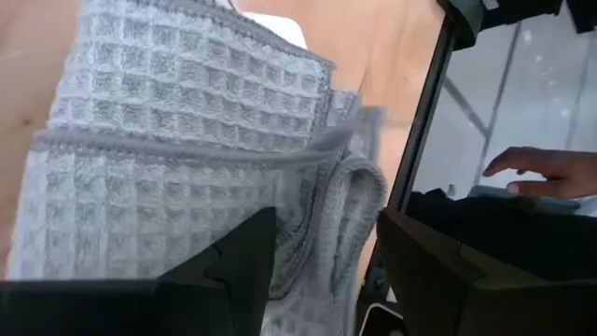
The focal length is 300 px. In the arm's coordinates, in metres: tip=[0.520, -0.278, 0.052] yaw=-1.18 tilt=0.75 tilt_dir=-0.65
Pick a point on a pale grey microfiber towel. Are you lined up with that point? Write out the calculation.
Pale grey microfiber towel: pixel (187, 121)
Spot straight below the gripper: (310, 219)
Gap right in the image ≈ -0.047 m
Gap up in the image ≈ 0.033 m
Image right, in the arm's axes = (cos(yaw), sin(yaw)) = (cos(-1.18), sin(-1.18)) = (0.381, -0.925)
Image up, in the arm's axes = (-sin(yaw), cos(yaw)) = (0.925, 0.381)
Move = gap right × image right + gap up × image up = -0.047 × (0.381, -0.925) + 0.033 × (0.925, 0.381) = (0.013, 0.056) m
New position = tip + move = (0.520, -0.278) + (0.013, 0.056) = (0.533, -0.222) m
Length of the move = √(0.013² + 0.056²) = 0.057 m
Lined up (within 0.02 m)? 0.057 ≥ 0.02, so no
